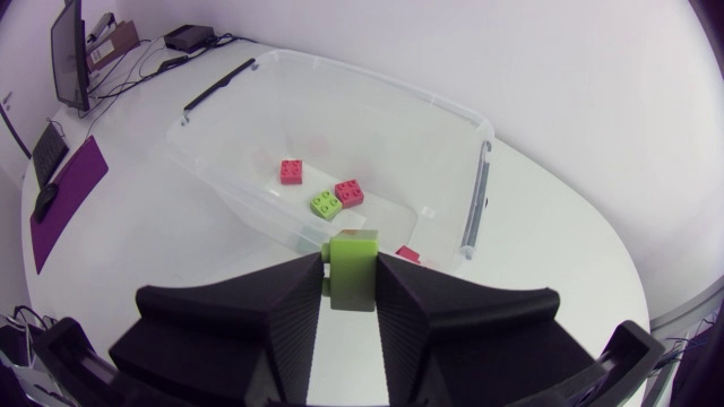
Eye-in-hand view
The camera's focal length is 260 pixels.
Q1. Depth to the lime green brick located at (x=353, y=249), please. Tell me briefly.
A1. The lime green brick located at (x=353, y=249) sits about 9.6 cm away.

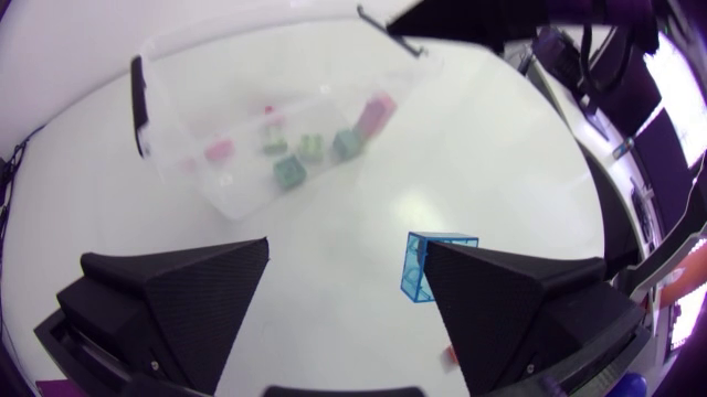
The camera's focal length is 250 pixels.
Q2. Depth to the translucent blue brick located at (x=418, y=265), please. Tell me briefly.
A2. The translucent blue brick located at (x=418, y=265) sits about 10.3 cm away.

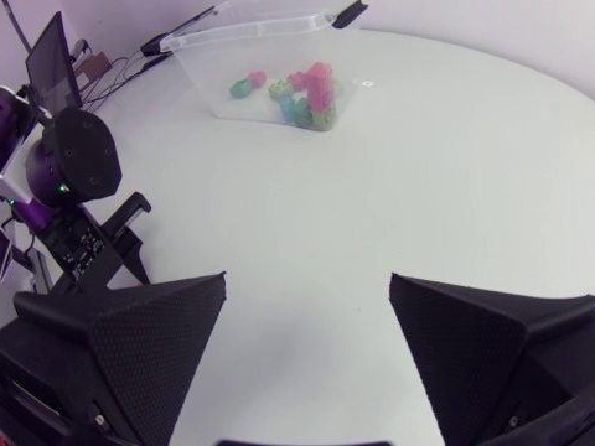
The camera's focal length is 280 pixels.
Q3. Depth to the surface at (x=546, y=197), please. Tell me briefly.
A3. The surface at (x=546, y=197) sits about 24.5 cm away.

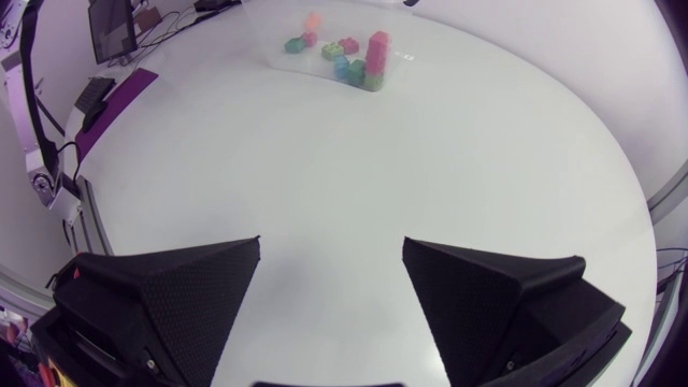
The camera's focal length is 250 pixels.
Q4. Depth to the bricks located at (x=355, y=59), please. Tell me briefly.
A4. The bricks located at (x=355, y=59) sits about 33.0 cm away.

